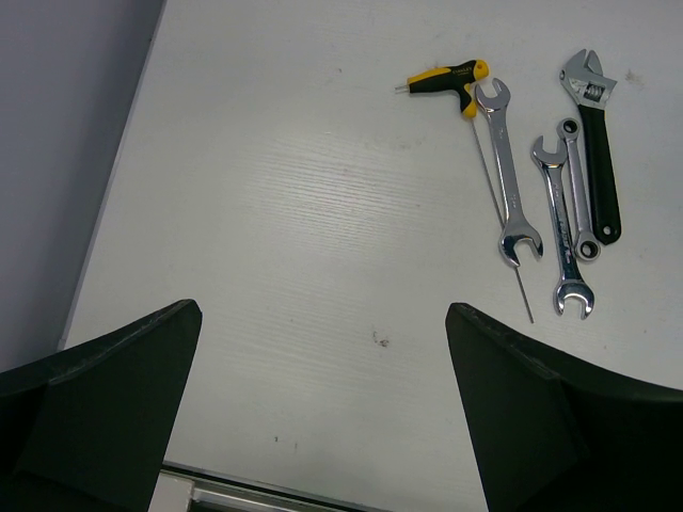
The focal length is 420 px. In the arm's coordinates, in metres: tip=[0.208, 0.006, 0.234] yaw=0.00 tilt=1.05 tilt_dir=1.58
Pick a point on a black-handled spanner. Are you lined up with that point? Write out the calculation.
Black-handled spanner: pixel (598, 160)
Going straight down, the gripper lands at: (335, 324)
Gap right in the image ≈ 0.243 m
Gap up in the image ≈ 0.150 m
Image right, in the arm's axes = (cos(yaw), sin(yaw)) = (cos(0.00), sin(0.00)) = (1.000, 0.000)
Image up, in the arm's axes = (-sin(yaw), cos(yaw)) = (0.000, 1.000)
Move = gap right · image right + gap up · image up = 0.243 · (1.000, 0.000) + 0.150 · (0.000, 1.000) = (0.243, 0.150) m
New position = tip + move = (0.208, 0.006) + (0.243, 0.150) = (0.451, 0.156) m
Length of the move = √(0.243² + 0.150²) = 0.286 m
Lined up (within 0.02 m)? 0.286 ≥ 0.02, so no
